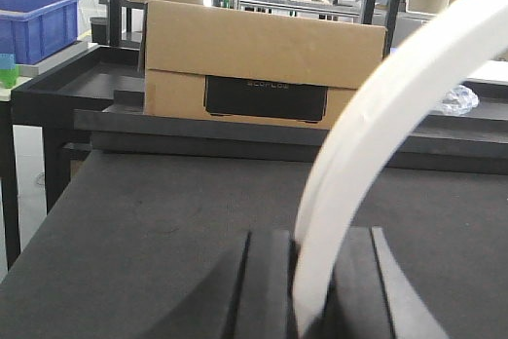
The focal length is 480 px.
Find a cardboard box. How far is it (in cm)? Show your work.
Pixel: (221, 64)
Opposite edges: (254, 122), (267, 13)
Span in the image = √((267 - 254)² + (122 - 13)²) = 110 px
True span ≈ 21.3 cm
Distance = focal length × true span / span in the image = 480 × 21.3 / 110 = 92.9 cm
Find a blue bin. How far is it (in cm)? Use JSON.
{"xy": [37, 18], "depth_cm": 137.3}
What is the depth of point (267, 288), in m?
0.084
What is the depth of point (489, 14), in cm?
7.8
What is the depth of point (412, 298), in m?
0.083
